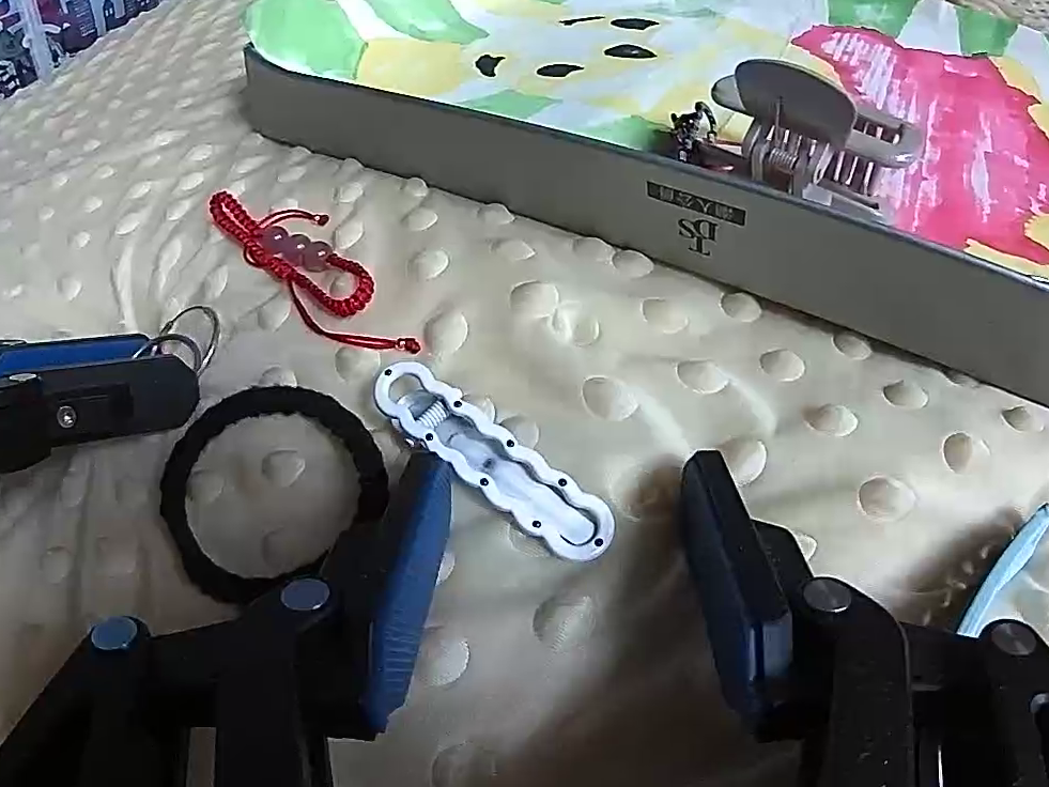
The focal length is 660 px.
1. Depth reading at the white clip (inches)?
I'd estimate 4.8 in.
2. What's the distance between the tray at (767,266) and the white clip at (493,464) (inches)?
Best guess: 2.9 in.
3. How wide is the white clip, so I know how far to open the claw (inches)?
Somewhere near 0.5 in.
